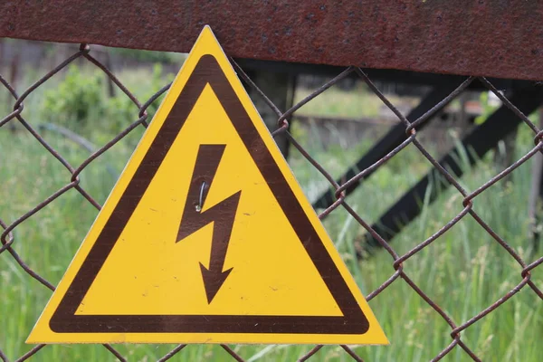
<question>Work out how long the black lightning bolt symbol is. Use cm. Round it. Reply in plain English.</question>
<answer>A ruler laid along the black lightning bolt symbol would read about 9 centimeters.</answer>
<question>Any idea how wide the dark brown triangle border is (cm)? Round it. Reply in plain English.</question>
<answer>The width of the dark brown triangle border is 17 centimeters.</answer>
<question>I want to know how far the black lightning bolt symbol near <209, 215> is from the dark brown triangle border near <209, 321>. Use cm. Round it. Reply in plain English.</question>
<answer>Going straight from the black lightning bolt symbol near <209, 215> to the dark brown triangle border near <209, 321> covers 7 centimeters.</answer>
